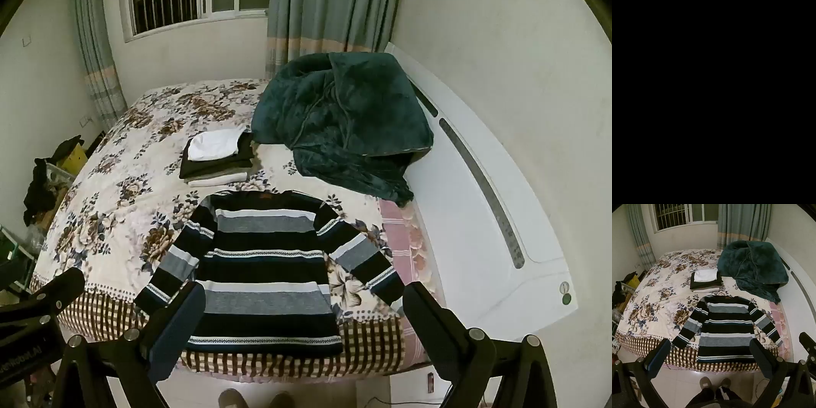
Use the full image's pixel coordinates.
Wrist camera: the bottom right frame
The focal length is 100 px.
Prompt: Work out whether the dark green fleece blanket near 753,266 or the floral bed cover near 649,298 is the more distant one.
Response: the dark green fleece blanket

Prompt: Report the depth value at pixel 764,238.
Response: Maybe 122.6 centimeters.

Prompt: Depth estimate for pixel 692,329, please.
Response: I'd estimate 69.5 centimeters.

